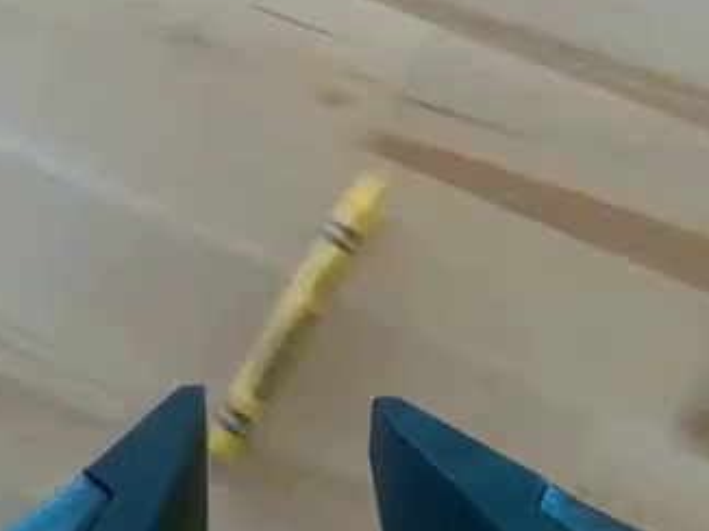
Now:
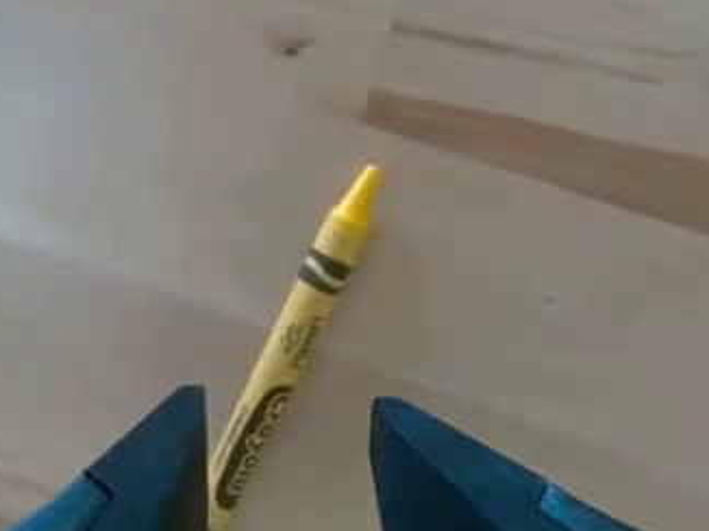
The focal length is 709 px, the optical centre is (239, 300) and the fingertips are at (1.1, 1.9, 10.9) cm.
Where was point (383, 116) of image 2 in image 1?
[389, 150]
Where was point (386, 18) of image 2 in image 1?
[395, 92]
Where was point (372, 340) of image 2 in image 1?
[375, 292]
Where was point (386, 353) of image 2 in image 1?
[382, 301]
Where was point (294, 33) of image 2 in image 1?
[333, 94]
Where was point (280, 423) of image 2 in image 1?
[306, 342]
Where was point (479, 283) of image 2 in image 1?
[447, 260]
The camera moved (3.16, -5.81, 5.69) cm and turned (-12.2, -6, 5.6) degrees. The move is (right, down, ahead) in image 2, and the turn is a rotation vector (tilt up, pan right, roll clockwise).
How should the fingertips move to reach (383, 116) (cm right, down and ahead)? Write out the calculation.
Match in image 1: (389, 150)
Lens distortion: small
Without the rotation = (389, 150) rotated by (12.2, 6, -5.6) degrees = (458, -45)
Parallax in y = -45 - 116 = -161 px
Pixels from centre = -45 - 300 = -345 px
Depth = (focal length * move down - pixels from centre * move ahead) / parallax = (709 * (-5.81) - (-345) * 5.69) / (-161) = (-4119.29 - (-1963.05)) / (-161) = -2156.24 / (-161) = 13.4 cm
Right of the camera = (x - centre x) * depth / focal length = (383 - 239) * 13.4 / 709 = 2.7 cm
Down from the camera = (y - centre y) * depth / focal length = (116 - 300) * 13.4 / 709 = -3.5 cm
Offset = (right, down, depth) - fingertips = (2.7, -3.5, 13.4) - (1.1, 1.9, 10.9) = (1.6, -5.4, 2.5) cm
Between the fingers? no
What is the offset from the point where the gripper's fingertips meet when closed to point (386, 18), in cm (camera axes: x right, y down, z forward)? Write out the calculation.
Match in image 1: (395, 92)
Lens distortion: small
Without the rotation = (395, 92) rotated by (12.2, 6, -5.6) degrees = (462, -116)
Parallax in y = -116 - 18 = -134 px
Pixels from centre = -116 - 300 = -416 px
Depth = (focal length * move down - pixels from centre * move ahead) / parallax = (709 * (-5.81) - (-416) * 5.69) / (-134) = (-4119.29 - (-2367.04)) / (-134) = -1752.25 / (-134) = 13.1 cm
Right of the camera = (x - centre x) * depth / focal length = (386 - 239) * 13.1 / 709 = 2.7 cm
Down from the camera = (y - centre y) * depth / focal length = (18 - 300) * 13.1 / 709 = -5.2 cm
Offset = (right, down, depth) - fingertips = (2.7, -5.2, 13.1) - (1.1, 1.9, 10.9) = (1.6, -7.1, 2.2) cm
Between the fingers? no
